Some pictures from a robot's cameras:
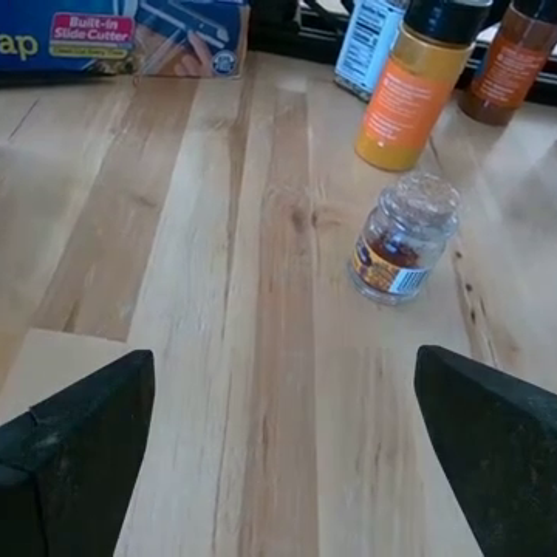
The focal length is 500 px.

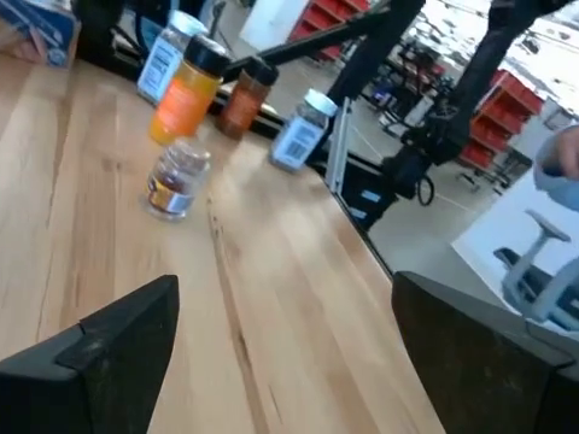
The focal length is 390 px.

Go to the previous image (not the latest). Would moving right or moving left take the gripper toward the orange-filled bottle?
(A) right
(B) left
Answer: (A)
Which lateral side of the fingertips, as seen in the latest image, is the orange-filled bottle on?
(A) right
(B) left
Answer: (B)
